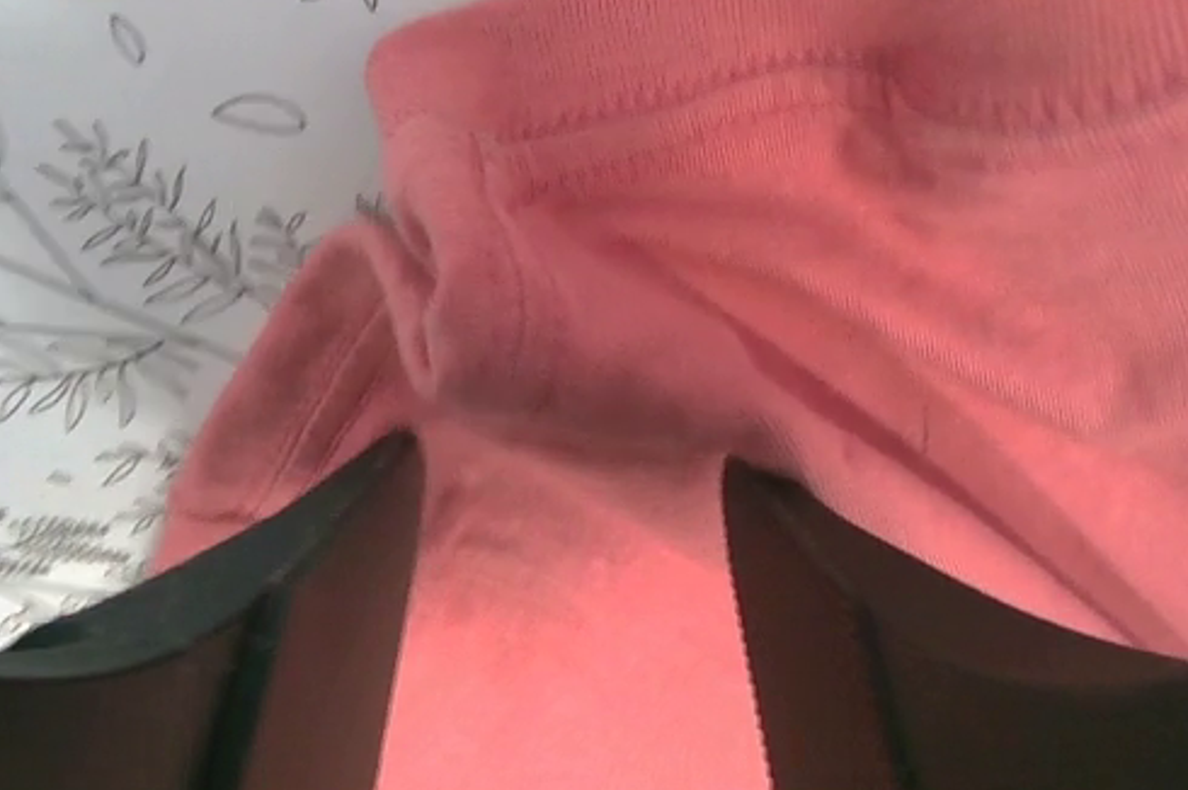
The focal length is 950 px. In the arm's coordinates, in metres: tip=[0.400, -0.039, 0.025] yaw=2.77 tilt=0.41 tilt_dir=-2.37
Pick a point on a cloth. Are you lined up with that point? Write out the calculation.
Cloth: at (961, 226)
Spot straight below the gripper: (563, 465)
Error right in the picture ≈ 0.056 m
Error up in the picture ≈ 0.038 m
Picture right, in the arm's axes = (cos(yaw), sin(yaw)) = (cos(2.77), sin(2.77)) = (-0.932, 0.363)
Picture up, in the arm's axes = (-sin(yaw), cos(yaw)) = (-0.363, -0.932)
Move = error right × picture right + error up × picture up = 0.056 × (-0.932, 0.363) + 0.038 × (-0.363, -0.932) = (-0.066, -0.015) m
Goal = tip + move = (0.400, -0.039) + (-0.066, -0.015) = (0.334, -0.054) m
Distance to move = √((-0.066)² + (-0.015)²) = 0.068 m
Lined up (within 0.02 m)? 0.068 ≥ 0.02, so no
